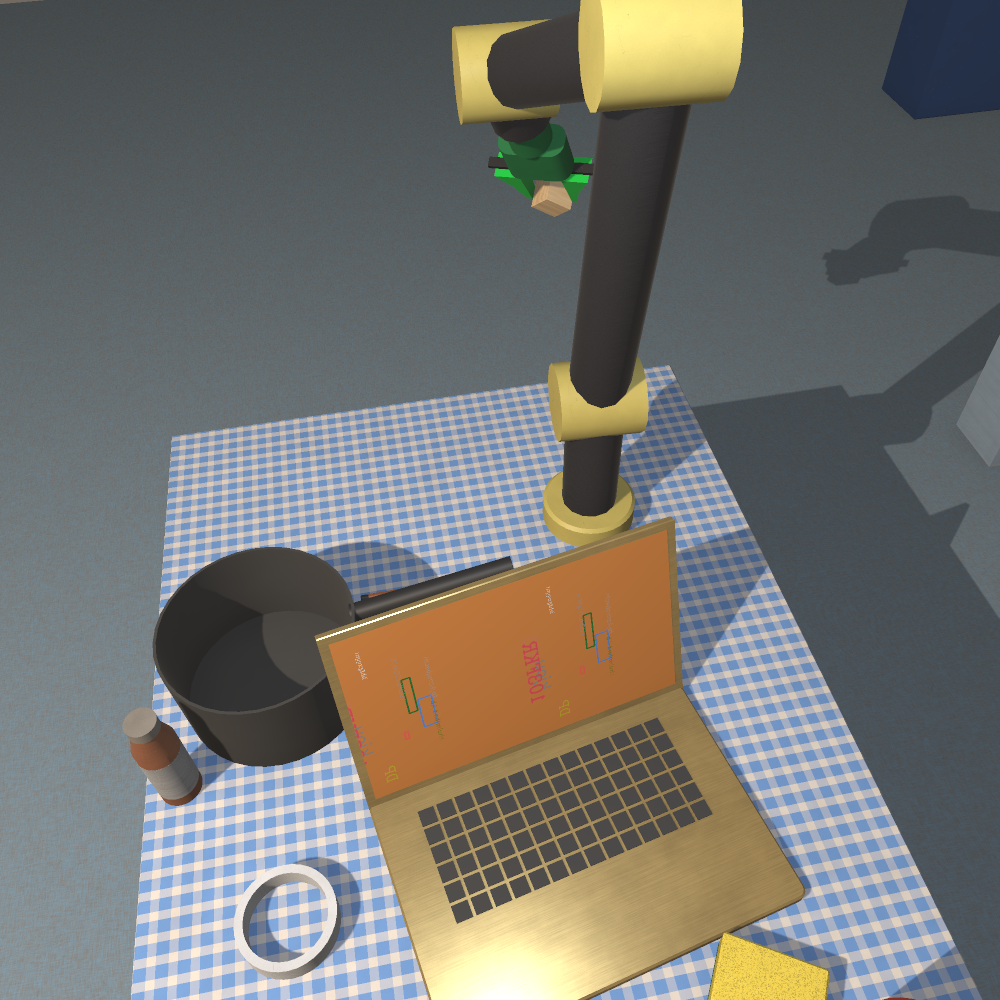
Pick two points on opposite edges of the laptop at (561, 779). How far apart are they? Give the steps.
Actual size ≈ 36.7 cm
Endpoints: (493, 576), (629, 980)
Size in the image = √((629 - 493)² + (980 - 576)²) = 426 px
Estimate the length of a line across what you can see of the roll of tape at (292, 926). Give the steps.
Actual size ≈ 9.4 cm
Endpoints: (255, 880), (321, 962)
Size in the image = √((321 - 255)² + (962 - 880)²) = 105 px
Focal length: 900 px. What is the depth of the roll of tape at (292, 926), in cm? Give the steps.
Distance from the camera = focal length × actual size / size in the image = 900 × 9.4 / 105 = 80.6 cm
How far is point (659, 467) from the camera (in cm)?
119.7
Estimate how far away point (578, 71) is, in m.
0.684
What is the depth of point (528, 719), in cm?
90.5
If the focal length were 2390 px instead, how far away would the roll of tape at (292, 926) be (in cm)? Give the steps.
Distance from the camera = focal length × actual size / size in the image = 2390 × 9.4 / 105 = 214.0 cm
